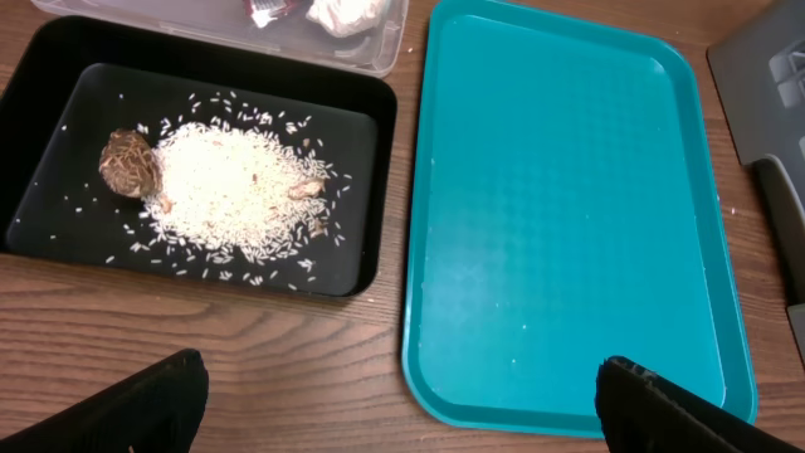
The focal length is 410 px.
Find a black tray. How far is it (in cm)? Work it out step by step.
Pixel: (116, 61)
Edge pixels: (176, 269), (208, 45)
Size in pixels = √((208 − 176)² + (269 − 45)²) = 226 px
Physical size ≈ 17.6 cm
Depth = focal length × physical size / size in pixels = 410 × 17.6 / 226 = 31.9 cm
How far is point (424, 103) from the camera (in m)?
0.370
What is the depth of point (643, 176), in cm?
40.6
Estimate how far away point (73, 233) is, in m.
0.290
